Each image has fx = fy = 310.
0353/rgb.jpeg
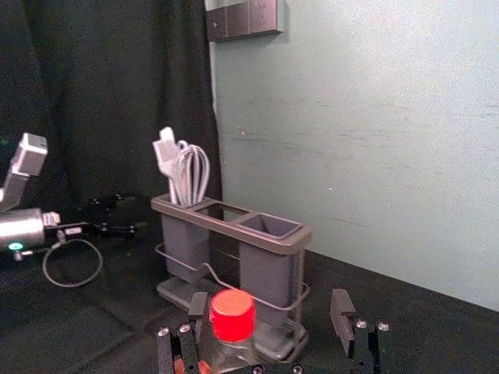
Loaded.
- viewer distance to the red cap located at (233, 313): 201 millimeters
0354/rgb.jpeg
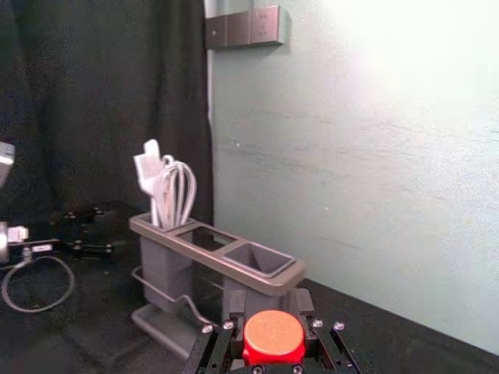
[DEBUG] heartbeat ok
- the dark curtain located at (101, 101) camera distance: 841 millimeters
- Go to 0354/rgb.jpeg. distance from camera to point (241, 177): 1021 millimeters
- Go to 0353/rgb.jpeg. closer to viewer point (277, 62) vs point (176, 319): point (176, 319)
